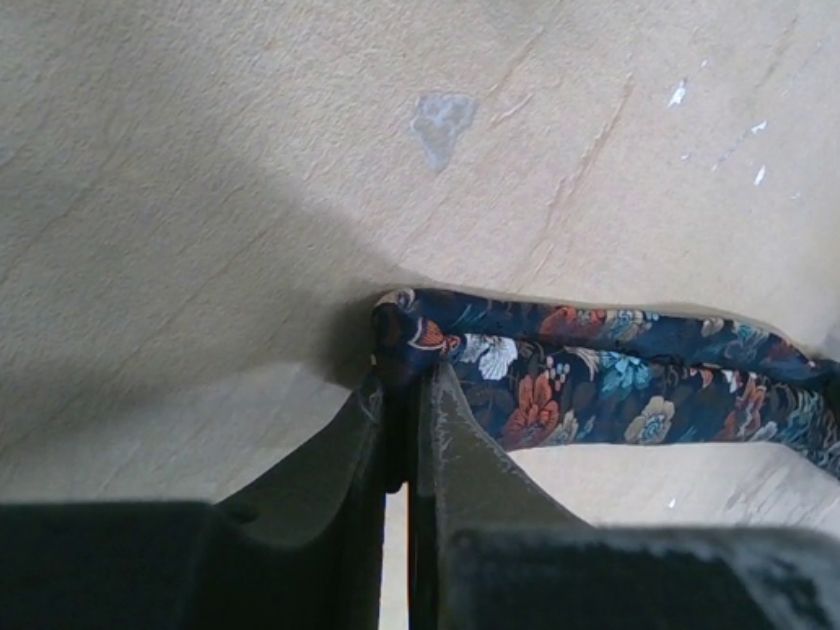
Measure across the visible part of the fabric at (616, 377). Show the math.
Actual span ≈ 4.1 cm
Opposite edges: (609, 441), (624, 310)
Span in pixels = √((624 − 609)² + (441 − 310)²) = 132 px
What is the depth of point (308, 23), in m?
0.122
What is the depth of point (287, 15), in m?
0.119
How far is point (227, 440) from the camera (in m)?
0.148
